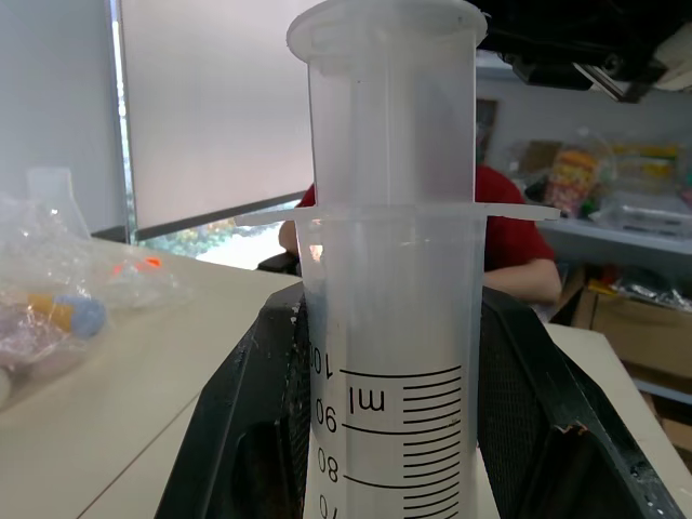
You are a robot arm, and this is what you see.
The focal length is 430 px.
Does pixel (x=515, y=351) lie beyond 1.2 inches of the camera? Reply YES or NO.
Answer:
YES
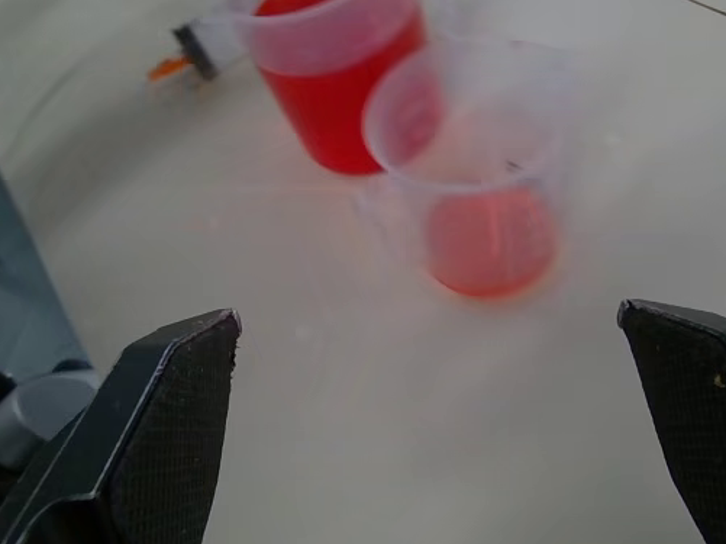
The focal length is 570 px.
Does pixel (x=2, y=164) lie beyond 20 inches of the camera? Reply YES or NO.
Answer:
NO
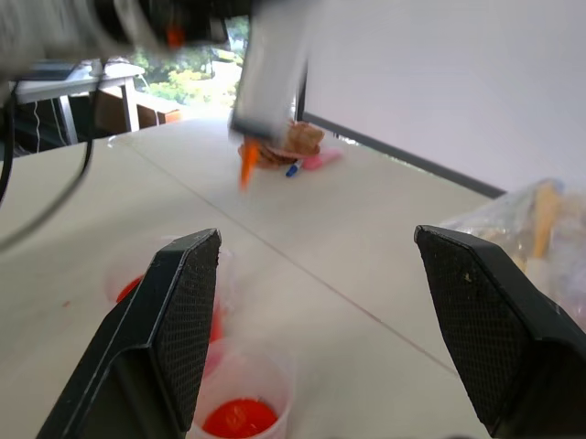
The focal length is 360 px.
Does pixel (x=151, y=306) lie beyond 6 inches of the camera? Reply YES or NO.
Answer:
NO
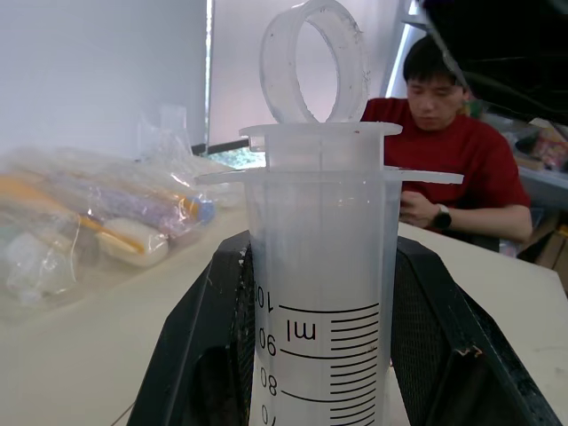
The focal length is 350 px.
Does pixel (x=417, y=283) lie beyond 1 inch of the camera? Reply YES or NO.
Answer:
YES
